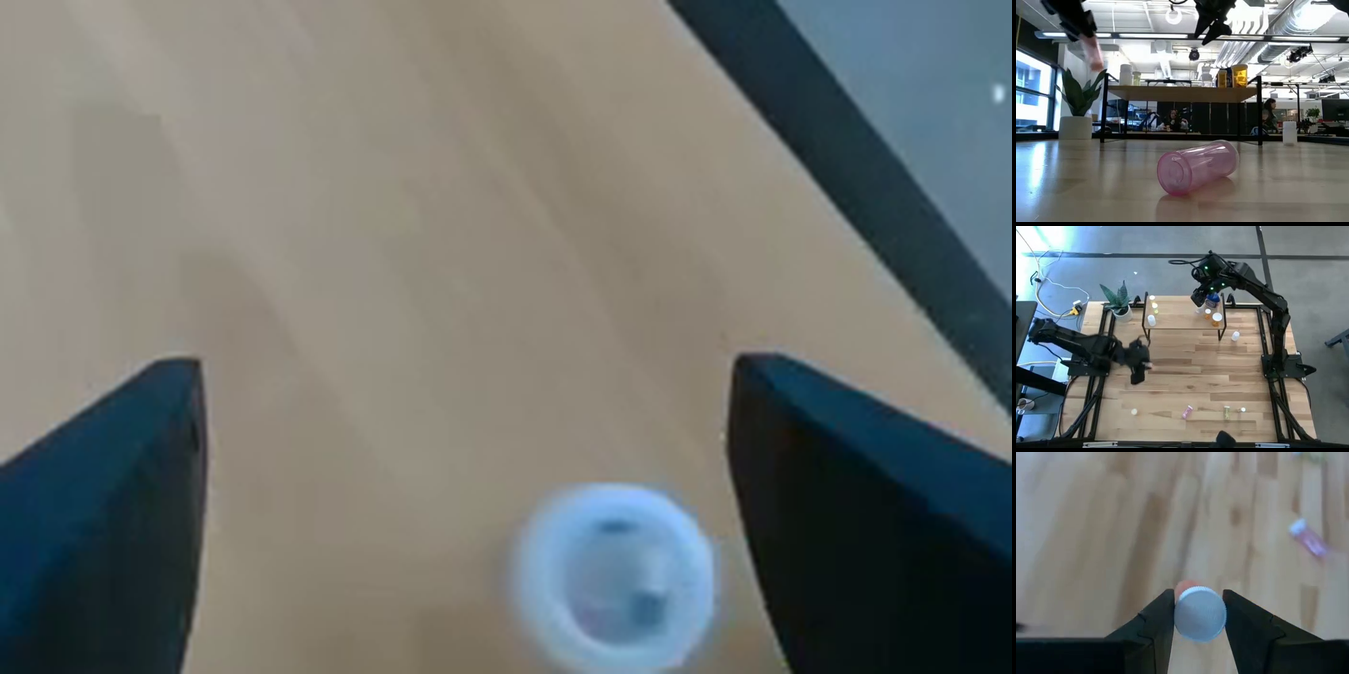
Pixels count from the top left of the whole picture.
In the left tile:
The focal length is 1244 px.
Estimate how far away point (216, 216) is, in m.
0.287
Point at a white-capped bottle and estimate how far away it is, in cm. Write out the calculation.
Pixel: (614, 572)
Endpoints: (512, 583), (714, 583)
Span in the image = 714 - 512 = 202 px
Real span ~ 3.2 cm
Depth = focal length * real span / span in the image = 1244 * 3.2 / 202 = 19.7 cm
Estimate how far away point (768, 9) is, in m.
0.836
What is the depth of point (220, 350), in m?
0.278
